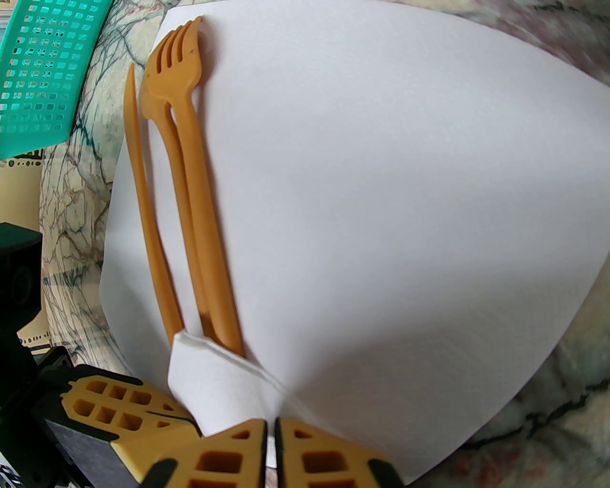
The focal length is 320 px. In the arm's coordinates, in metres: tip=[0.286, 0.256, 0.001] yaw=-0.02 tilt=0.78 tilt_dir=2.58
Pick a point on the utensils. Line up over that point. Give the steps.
Utensils: at (190, 142)
Where the gripper would land: (283, 405)
Offset right in the picture: about -0.037 m
Offset up in the picture: about 0.083 m
Picture right, in the arm's axes = (cos(yaw), sin(yaw)) = (cos(-0.02), sin(-0.02)) = (1.000, -0.020)
Picture up, in the arm's axes = (-sin(yaw), cos(yaw)) = (0.020, 1.000)
Move = offset right * picture right + offset up * picture up = -0.037 * (1.000, -0.020) + 0.083 * (0.020, 1.000) = (-0.035, 0.084) m
New position = tip + move = (0.286, 0.256) + (-0.035, 0.084) = (0.251, 0.340) m
Distance to move = sqrt((-0.035)^2 + 0.084^2) = 0.091 m
Lined up to begin with (within 0.02 m)? 0.091 >= 0.02, so no
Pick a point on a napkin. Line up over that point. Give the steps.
Napkin: at (381, 190)
Where the gripper would land: (283, 405)
Offset right in the picture: about 0.027 m
Offset up in the picture: about 0.064 m
Picture right, in the arm's axes = (cos(yaw), sin(yaw)) = (cos(-0.02), sin(-0.02)) = (1.000, -0.020)
Picture up, in the arm's axes = (-sin(yaw), cos(yaw)) = (0.020, 1.000)
Move = offset right * picture right + offset up * picture up = 0.027 * (1.000, -0.020) + 0.064 * (0.020, 1.000) = (0.028, 0.063) m
New position = tip + move = (0.286, 0.256) + (0.028, 0.063) = (0.314, 0.319) m
Distance to move = sqrt(0.028^2 + 0.063^2) = 0.069 m
Lined up to begin with (within 0.02 m)? 0.069 >= 0.02, so no
